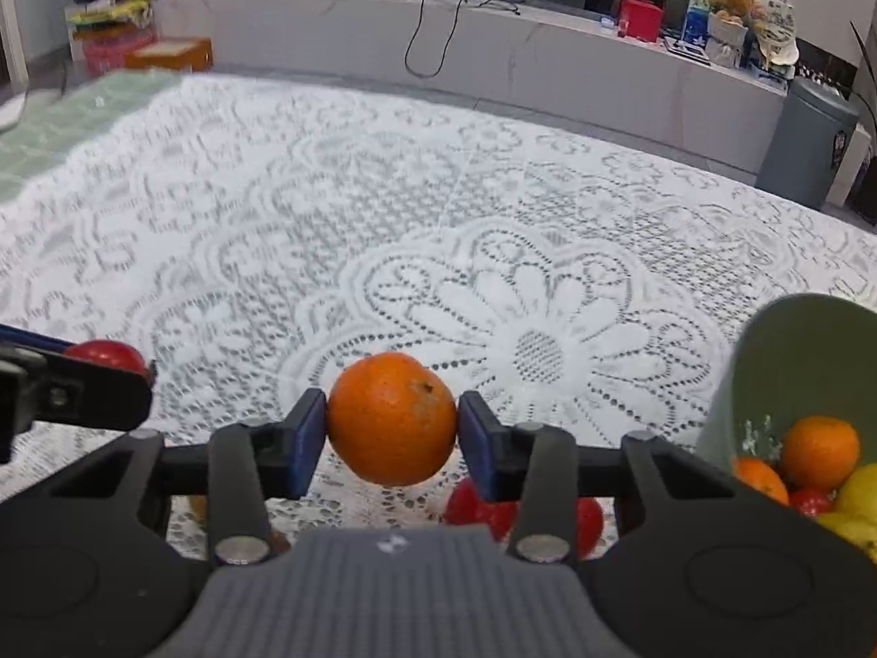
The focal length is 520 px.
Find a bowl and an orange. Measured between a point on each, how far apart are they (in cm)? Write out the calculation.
Bowl: at (810, 355), depth ≈ 19.5 cm
Orange: at (391, 420), depth ≈ 13.3 cm
Offset across the image ≈ 21.3 cm
Depth offset = 19.5 - 13.3 = 6.2 cm
Total distance = √(offset across the image² + depth offset²) = √(21.3² + 6.2²) = 22.2 cm
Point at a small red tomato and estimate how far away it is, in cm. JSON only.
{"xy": [806, 497], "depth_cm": 16.4}
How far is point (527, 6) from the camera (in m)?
1.576
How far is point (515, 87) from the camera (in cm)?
157.9
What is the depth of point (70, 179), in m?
0.394
